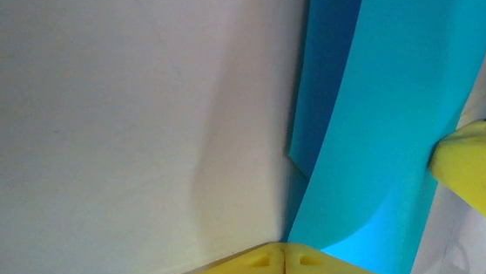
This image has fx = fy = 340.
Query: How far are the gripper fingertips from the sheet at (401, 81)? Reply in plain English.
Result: Measured at the fingertips, my distance to the sheet at (401, 81) is 6.1 cm.
